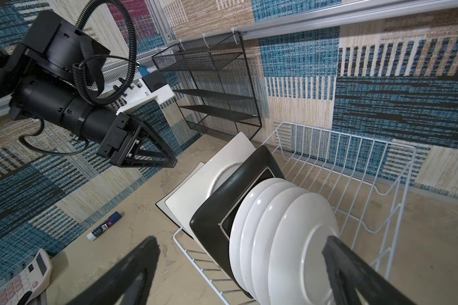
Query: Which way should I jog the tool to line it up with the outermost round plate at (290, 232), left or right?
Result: right
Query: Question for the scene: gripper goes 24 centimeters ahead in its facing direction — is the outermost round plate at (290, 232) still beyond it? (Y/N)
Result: N.
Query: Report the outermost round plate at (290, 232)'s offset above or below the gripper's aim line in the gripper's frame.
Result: Down: 12.4 centimeters.
